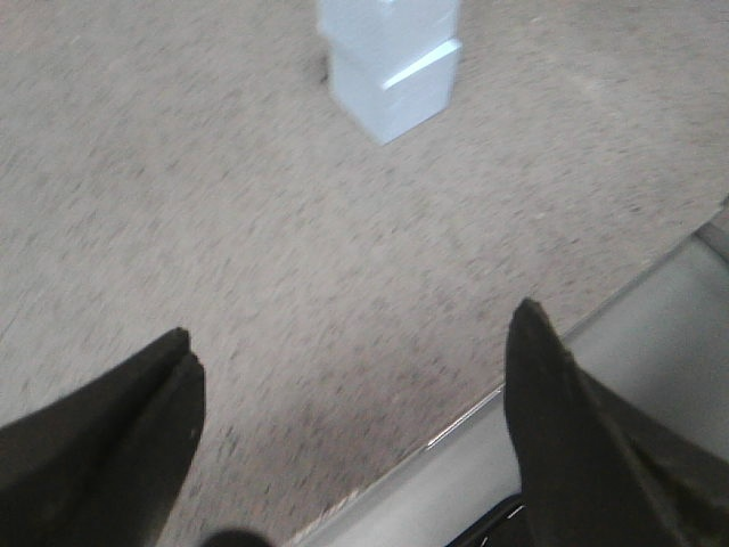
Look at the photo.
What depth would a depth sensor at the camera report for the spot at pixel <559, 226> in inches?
around 14.2 in
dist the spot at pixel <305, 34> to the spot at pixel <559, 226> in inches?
around 9.4 in
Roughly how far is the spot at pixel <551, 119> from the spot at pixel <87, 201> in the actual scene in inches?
around 12.6 in
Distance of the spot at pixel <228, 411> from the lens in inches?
around 11.8 in
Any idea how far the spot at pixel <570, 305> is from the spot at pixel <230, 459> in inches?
around 8.3 in
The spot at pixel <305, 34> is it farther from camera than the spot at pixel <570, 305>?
yes
